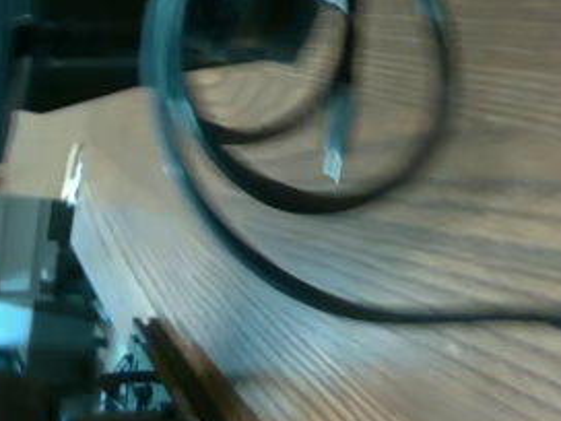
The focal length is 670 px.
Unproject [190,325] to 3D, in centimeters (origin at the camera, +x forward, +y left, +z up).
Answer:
(48.2, 6.3, -7.9)

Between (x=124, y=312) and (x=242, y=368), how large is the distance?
262mm

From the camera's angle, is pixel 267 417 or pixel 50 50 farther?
pixel 267 417

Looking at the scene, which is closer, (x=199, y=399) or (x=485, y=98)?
(x=485, y=98)

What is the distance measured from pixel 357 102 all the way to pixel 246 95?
12.9cm

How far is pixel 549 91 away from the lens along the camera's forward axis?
0.698 feet

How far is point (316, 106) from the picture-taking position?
345 millimetres

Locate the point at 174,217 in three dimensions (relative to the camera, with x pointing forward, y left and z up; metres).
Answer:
(0.529, 0.083, -0.005)

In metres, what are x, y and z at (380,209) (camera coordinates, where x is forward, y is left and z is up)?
(0.291, -0.043, 0.001)

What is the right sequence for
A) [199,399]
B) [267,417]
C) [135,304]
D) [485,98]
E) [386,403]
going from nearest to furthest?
[485,98] → [386,403] → [267,417] → [199,399] → [135,304]

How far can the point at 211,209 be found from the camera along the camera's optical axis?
0.46 metres

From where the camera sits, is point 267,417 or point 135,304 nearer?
point 267,417

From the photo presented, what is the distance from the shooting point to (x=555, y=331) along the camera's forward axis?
0.678 ft

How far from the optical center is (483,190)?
23.6 cm

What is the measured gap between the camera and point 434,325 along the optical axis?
25.6 centimetres

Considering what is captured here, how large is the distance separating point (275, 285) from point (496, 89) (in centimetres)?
17.9

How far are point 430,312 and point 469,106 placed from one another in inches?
3.13

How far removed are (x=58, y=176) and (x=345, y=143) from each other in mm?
657

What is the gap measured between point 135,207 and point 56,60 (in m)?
0.49

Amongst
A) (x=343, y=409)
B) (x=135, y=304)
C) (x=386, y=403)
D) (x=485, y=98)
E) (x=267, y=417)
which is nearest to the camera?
(x=485, y=98)

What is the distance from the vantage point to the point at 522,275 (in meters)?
0.22

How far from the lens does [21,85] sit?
154 millimetres

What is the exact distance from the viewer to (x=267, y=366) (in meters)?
0.37
